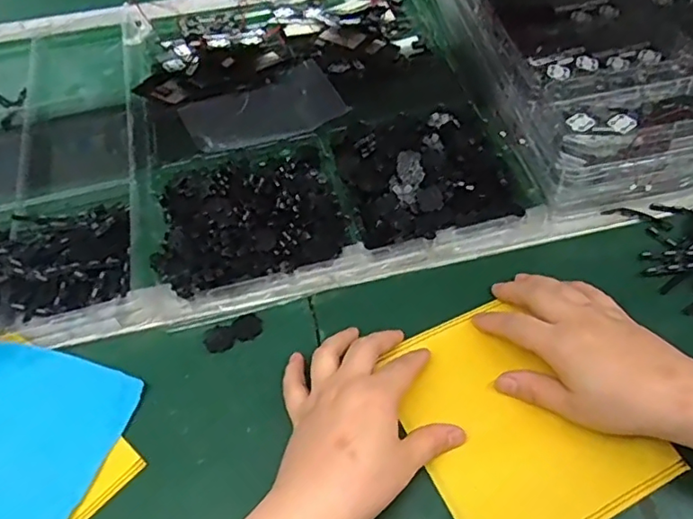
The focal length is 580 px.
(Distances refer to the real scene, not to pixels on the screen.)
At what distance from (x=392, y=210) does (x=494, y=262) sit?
0.316 feet

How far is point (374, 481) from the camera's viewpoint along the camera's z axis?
0.33 meters

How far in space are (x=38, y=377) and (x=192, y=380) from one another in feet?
0.37

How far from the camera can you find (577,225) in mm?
495

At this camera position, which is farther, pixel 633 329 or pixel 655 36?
pixel 655 36

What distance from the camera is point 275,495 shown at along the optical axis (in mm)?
324

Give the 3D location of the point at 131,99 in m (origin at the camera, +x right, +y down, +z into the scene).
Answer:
(-0.214, -0.161, 0.620)

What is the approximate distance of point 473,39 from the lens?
613mm

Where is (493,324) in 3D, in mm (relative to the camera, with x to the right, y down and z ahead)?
(109, 48, 419)

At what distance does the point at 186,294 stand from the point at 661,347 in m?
0.35

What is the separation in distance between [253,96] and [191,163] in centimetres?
10.8

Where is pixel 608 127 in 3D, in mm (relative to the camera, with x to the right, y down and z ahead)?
(228, -114, 490)

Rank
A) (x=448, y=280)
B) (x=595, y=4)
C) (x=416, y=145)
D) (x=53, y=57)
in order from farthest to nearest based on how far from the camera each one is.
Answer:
(x=53, y=57)
(x=595, y=4)
(x=416, y=145)
(x=448, y=280)

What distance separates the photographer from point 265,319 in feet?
1.54

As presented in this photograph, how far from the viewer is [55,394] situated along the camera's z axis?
1.460 ft

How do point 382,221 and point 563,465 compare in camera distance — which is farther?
point 382,221

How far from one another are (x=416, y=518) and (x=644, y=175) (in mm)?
332

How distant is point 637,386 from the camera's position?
13.20 inches

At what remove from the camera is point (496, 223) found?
0.48 metres

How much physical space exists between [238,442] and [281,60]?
1.393 feet

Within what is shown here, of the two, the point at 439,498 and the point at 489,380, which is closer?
the point at 439,498

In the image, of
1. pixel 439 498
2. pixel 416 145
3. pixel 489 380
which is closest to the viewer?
pixel 439 498

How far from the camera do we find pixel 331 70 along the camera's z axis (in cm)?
63.5
